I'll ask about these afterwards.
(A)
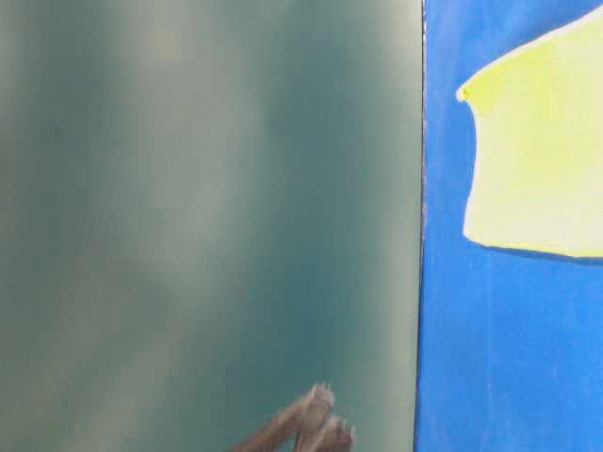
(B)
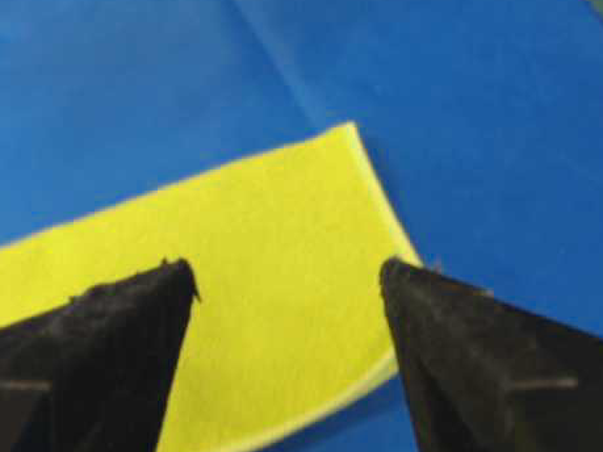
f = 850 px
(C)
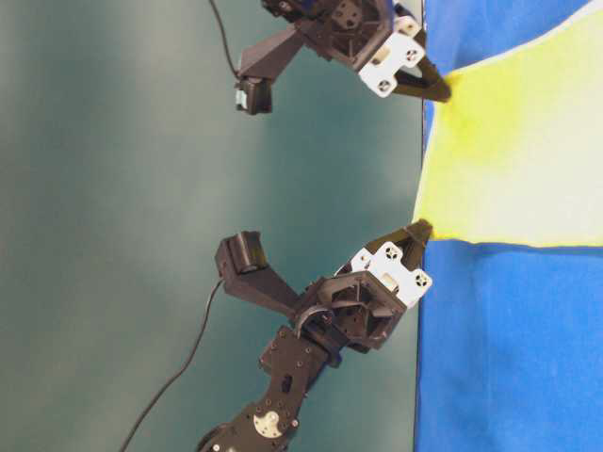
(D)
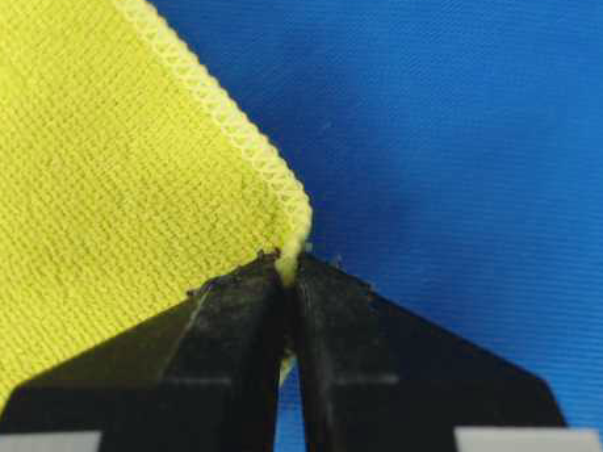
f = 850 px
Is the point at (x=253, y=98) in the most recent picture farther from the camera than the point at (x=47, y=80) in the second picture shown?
No

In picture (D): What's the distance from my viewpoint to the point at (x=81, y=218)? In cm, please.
17.2

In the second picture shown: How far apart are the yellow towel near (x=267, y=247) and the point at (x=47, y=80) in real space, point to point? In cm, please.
17.4

